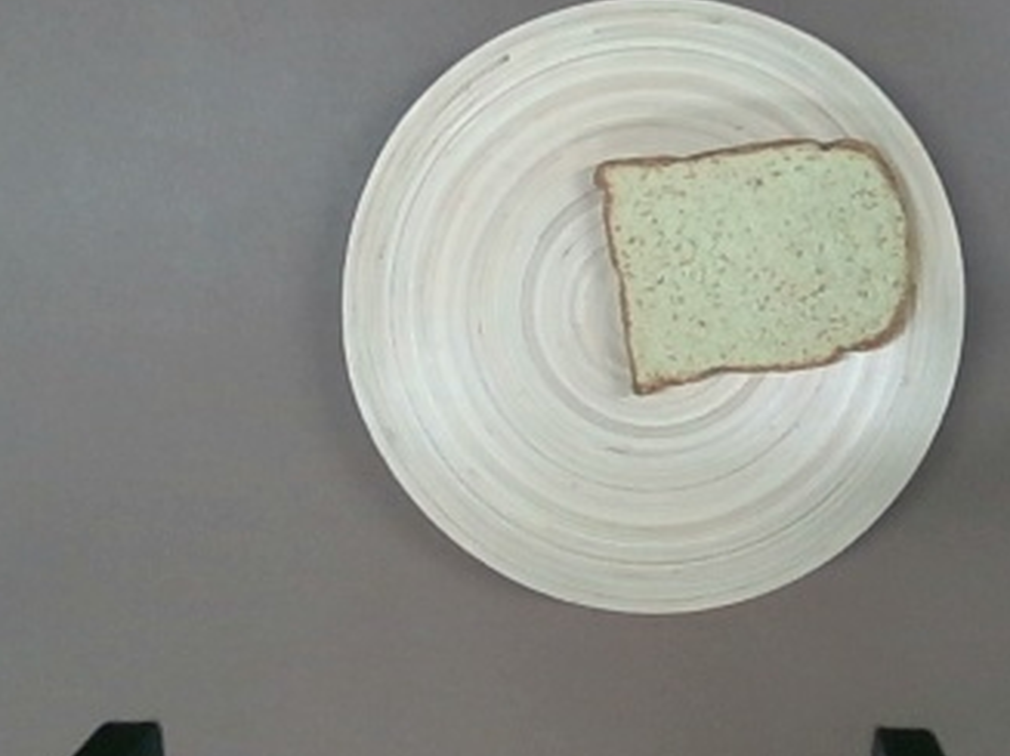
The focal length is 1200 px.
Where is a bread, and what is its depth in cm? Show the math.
Location: (764, 254)
Edges: (618, 279), (908, 233)
Apparent span = √((908 − 618)² + (279 − 233)²) = 294 px
Actual span ≈ 14.1 cm
Distance = focal length × actual span / apparent span = 1200 × 14.1 / 294 = 57.6 cm
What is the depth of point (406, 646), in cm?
64.5
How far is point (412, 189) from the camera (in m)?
0.588
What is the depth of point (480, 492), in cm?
61.0
